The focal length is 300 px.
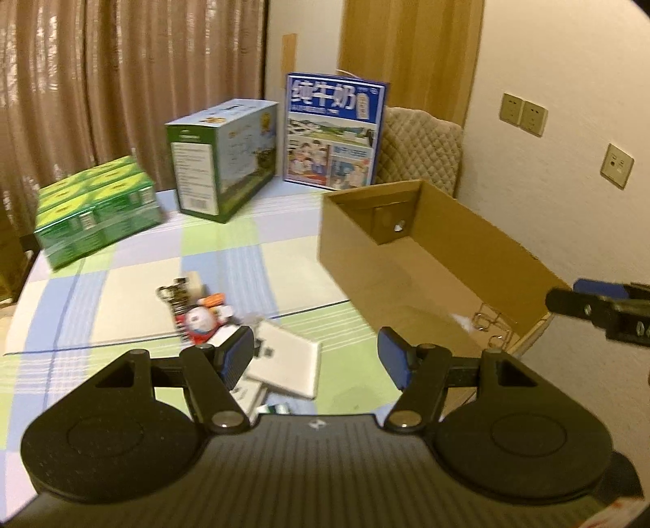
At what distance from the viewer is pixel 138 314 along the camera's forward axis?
394 mm

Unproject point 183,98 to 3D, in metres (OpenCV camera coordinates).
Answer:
(-0.639, -0.763, 1.203)

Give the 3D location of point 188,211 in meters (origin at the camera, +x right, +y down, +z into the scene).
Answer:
(-0.272, -0.100, 0.600)

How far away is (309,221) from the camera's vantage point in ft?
2.041

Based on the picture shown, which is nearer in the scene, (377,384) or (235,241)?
(377,384)

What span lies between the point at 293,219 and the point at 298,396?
385 millimetres

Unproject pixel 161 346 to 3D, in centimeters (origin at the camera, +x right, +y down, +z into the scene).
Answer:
(-21.1, 11.9, 36.0)

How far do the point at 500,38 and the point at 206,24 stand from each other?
1191 millimetres

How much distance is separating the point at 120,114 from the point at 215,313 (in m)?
1.311

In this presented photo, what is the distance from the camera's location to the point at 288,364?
0.345 meters

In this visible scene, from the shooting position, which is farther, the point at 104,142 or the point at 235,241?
the point at 104,142

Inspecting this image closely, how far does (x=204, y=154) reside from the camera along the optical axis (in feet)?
1.657

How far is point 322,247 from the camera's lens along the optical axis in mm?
495

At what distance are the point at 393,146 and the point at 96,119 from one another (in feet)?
4.261

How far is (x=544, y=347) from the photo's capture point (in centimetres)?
72.9

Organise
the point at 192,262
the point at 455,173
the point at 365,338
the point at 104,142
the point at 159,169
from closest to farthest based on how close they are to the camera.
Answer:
1. the point at 365,338
2. the point at 192,262
3. the point at 455,173
4. the point at 104,142
5. the point at 159,169

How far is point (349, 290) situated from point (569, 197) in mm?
694

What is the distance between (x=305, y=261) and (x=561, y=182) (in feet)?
2.406

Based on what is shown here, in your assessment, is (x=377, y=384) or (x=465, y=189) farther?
(x=465, y=189)

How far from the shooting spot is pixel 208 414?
6.1 centimetres

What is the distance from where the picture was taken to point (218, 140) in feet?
1.598

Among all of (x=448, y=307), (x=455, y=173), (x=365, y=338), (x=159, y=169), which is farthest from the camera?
(x=159, y=169)

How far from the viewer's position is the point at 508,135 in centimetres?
74.4
